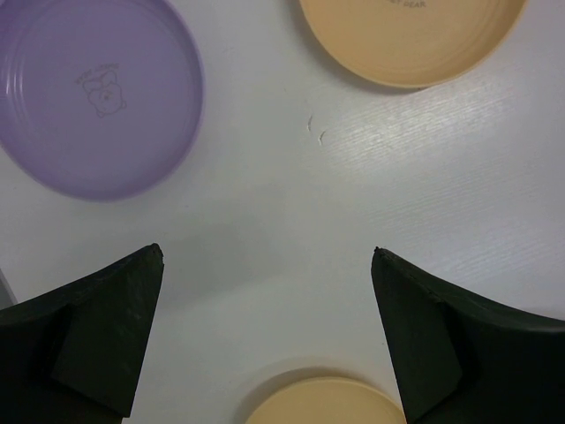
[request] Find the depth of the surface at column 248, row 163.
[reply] 33 cm
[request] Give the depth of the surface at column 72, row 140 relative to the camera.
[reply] 32 cm
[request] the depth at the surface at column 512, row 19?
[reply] 30 cm
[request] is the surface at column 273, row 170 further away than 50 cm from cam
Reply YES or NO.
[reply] NO
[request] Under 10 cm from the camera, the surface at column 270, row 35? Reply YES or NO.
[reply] NO
